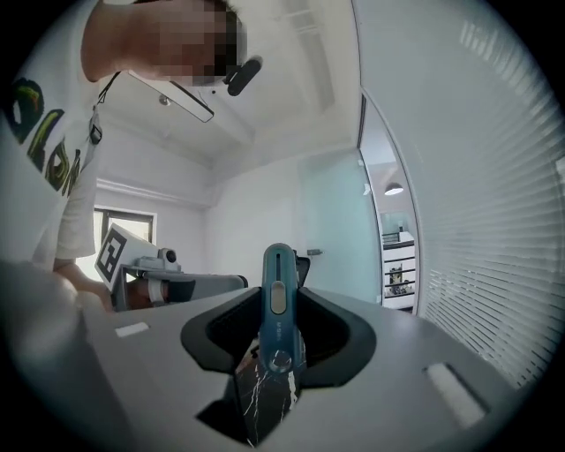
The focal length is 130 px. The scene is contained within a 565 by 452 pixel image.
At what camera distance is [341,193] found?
1738 millimetres

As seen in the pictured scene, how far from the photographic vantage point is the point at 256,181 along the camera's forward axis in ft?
7.49

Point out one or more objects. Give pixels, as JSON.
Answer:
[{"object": "teal plastic utility knife", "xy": [277, 309]}]

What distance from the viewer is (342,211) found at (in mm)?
1707

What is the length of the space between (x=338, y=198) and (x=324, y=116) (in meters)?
1.62

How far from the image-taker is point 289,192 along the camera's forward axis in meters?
2.02

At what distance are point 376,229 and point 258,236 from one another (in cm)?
173.7

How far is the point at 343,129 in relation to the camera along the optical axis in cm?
181.8

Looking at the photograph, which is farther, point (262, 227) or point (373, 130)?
point (262, 227)

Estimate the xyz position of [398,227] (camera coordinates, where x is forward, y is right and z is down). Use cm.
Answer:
(182.2, 192.8, 6.1)

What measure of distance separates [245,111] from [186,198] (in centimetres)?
197.6

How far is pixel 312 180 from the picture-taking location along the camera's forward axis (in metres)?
1.90

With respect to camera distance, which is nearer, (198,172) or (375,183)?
(375,183)

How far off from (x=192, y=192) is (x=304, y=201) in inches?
90.22

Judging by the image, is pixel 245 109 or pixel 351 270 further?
pixel 245 109

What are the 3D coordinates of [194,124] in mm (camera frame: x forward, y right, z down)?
(1859, -1644, -1853)

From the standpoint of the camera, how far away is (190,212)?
8.061 ft

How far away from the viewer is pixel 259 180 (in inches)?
88.86
